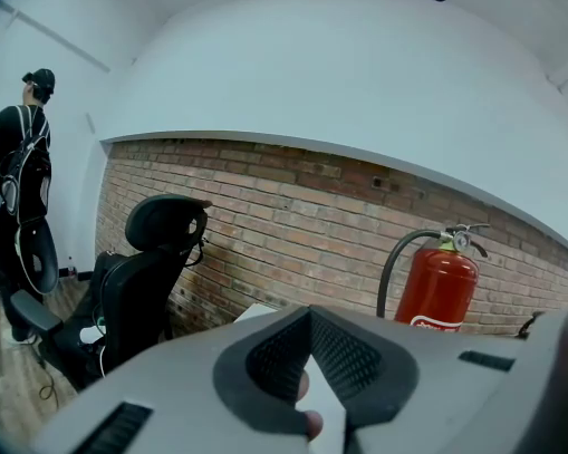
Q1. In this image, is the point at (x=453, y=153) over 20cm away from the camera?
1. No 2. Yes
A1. 2. Yes

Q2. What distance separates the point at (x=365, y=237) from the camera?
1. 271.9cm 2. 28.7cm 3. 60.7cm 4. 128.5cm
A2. 3. 60.7cm

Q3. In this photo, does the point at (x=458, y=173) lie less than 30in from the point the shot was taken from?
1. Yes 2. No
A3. 1. Yes

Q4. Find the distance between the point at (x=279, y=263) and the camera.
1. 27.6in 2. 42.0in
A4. 1. 27.6in

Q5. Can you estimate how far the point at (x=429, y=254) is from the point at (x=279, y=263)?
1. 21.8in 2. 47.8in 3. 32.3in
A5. 1. 21.8in

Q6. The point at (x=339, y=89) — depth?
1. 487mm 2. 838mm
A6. 1. 487mm

